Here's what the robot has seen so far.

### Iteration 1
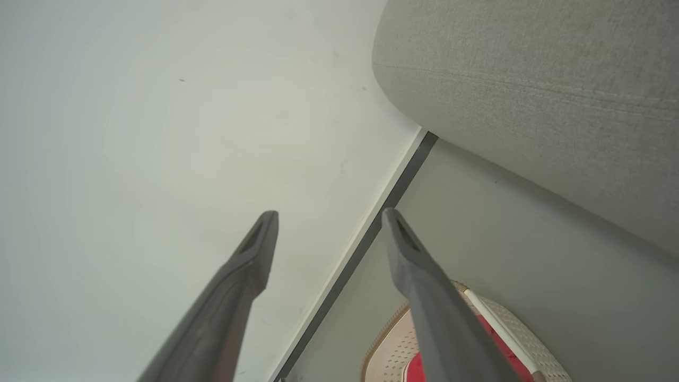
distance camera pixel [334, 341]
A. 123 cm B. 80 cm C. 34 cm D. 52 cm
B
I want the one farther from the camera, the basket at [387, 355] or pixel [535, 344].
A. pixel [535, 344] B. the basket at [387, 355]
B
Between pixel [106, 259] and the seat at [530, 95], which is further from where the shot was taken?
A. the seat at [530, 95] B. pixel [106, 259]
B
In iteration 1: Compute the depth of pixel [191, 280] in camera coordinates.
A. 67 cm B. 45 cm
A

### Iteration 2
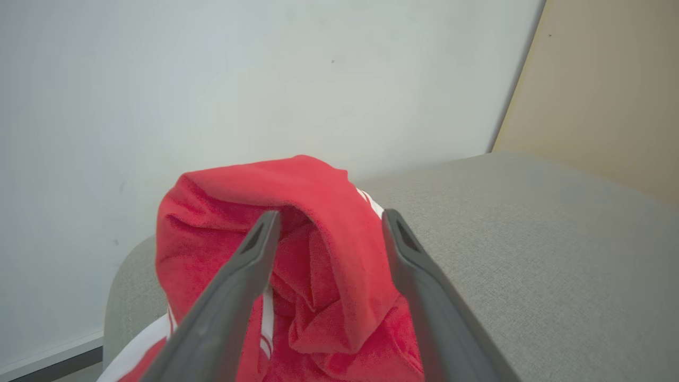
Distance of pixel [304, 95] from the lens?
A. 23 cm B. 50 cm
B
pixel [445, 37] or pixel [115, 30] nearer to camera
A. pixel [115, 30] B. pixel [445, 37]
A
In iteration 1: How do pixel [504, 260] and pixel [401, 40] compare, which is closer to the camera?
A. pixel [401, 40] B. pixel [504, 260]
A
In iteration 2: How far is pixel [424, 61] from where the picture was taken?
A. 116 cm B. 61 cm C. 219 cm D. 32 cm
B
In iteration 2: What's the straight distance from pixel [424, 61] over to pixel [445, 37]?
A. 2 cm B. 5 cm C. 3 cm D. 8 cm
D
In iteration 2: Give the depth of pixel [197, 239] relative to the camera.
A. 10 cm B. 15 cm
B
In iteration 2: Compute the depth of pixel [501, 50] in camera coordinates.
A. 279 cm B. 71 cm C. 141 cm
B
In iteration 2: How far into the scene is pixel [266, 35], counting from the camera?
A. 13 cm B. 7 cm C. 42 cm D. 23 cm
C
